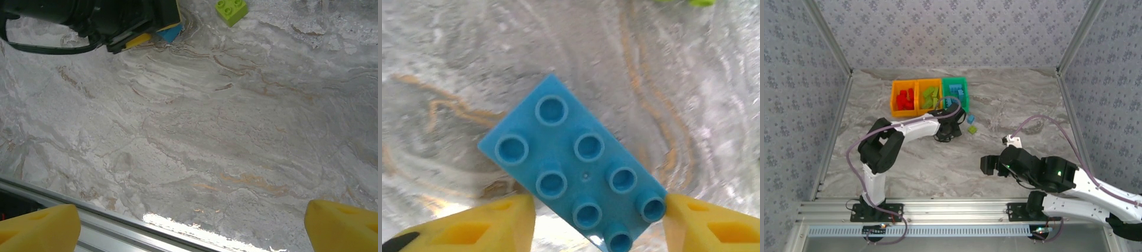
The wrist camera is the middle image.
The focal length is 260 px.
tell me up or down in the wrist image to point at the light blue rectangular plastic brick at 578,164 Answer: up
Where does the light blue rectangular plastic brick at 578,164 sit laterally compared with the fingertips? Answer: left by 6 millimeters
